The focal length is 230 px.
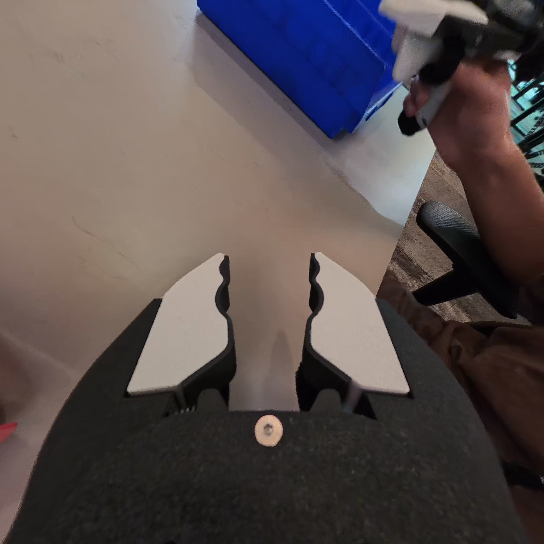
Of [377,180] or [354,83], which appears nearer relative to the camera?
[354,83]

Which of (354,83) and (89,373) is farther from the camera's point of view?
(354,83)

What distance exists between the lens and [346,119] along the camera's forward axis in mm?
303

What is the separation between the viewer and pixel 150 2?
0.951ft

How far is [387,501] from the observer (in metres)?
0.040

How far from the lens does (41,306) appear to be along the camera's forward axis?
0.483ft

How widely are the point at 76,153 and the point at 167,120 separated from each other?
0.093 meters

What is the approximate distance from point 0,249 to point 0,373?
78mm

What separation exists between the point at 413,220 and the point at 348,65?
1574mm

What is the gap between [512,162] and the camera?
27.4cm

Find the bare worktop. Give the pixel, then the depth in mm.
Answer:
(118, 147), 206 mm

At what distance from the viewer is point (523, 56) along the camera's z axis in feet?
0.736

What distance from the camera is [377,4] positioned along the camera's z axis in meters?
0.351

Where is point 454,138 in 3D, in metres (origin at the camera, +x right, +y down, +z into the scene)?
(0.228, -0.167, 0.284)

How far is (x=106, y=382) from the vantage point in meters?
0.062

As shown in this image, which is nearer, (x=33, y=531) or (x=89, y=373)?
(x=33, y=531)

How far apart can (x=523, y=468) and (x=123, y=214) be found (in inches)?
15.91

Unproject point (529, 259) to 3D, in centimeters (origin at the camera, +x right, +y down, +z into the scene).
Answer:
(36.5, -1.7, 32.4)
